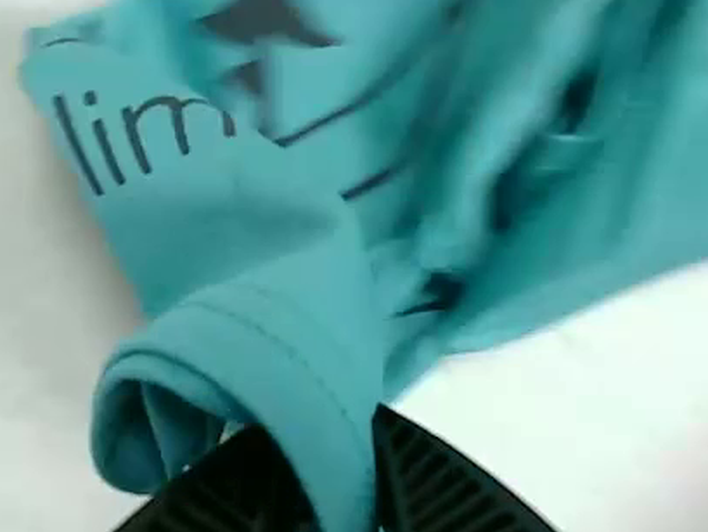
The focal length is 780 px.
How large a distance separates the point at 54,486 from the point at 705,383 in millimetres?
209

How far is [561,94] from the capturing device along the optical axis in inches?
8.18

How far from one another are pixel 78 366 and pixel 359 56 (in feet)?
0.41

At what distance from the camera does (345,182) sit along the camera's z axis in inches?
8.46

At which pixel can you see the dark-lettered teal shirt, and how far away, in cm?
[556, 120], 21.0 cm

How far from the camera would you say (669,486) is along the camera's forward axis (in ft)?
0.81

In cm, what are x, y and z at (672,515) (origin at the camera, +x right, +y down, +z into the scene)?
(10.4, 8.2, 24.9)

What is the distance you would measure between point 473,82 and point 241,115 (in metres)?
0.06

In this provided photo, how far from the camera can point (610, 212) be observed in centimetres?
20.9

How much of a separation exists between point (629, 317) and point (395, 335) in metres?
0.07

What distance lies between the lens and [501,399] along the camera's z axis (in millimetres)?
243

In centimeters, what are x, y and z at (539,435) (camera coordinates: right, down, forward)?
(5.9, 5.4, 24.5)

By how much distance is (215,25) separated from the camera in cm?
20.3

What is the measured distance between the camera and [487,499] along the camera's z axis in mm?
105

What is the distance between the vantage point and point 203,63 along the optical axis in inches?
7.97
